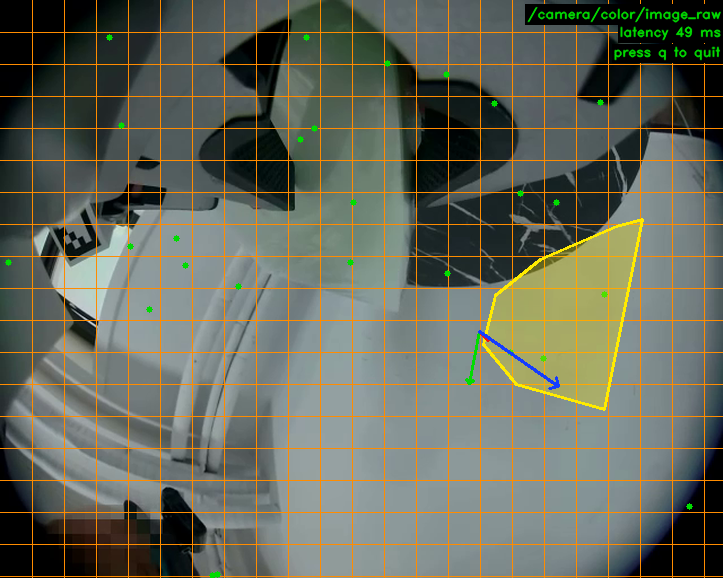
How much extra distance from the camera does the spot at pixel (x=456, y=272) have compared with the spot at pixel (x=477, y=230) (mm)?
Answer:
133
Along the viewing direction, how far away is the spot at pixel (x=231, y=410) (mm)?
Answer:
589
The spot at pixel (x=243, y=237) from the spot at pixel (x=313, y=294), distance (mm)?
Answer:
927
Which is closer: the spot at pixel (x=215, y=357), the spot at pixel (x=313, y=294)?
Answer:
spot at pixel (x=215, y=357)
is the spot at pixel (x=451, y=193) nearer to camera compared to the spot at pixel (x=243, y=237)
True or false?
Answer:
true
